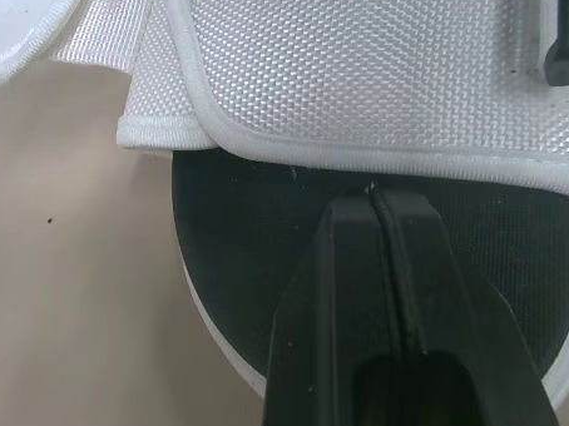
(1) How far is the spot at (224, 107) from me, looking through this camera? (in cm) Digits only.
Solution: 9.7
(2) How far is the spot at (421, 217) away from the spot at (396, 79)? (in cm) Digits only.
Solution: 2.7
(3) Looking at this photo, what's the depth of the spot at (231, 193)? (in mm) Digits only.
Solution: 100
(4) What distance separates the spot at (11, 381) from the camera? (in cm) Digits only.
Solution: 13.1
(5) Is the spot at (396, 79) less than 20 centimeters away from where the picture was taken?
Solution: Yes
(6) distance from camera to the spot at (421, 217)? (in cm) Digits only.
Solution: 7.8
